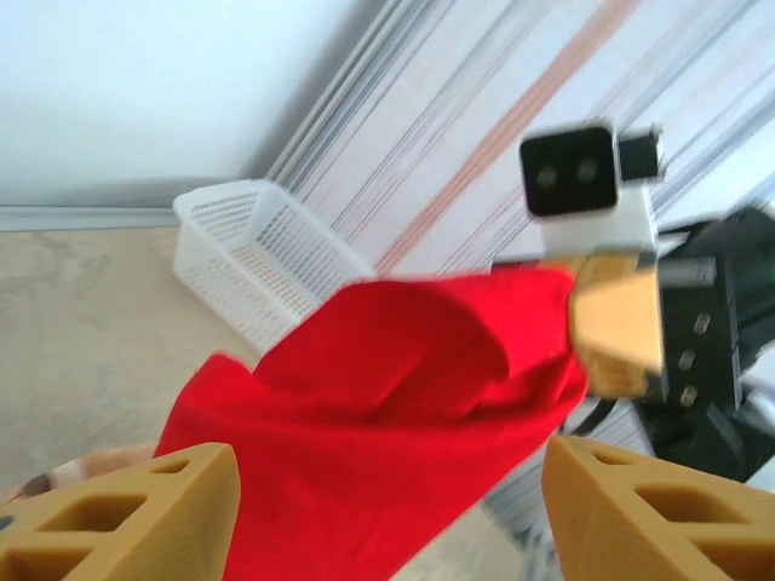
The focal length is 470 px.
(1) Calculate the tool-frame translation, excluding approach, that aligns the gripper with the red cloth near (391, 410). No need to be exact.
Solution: Right: 2 mm / down: 34 mm.
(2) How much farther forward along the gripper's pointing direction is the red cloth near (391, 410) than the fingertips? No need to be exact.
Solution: Around 55 mm.
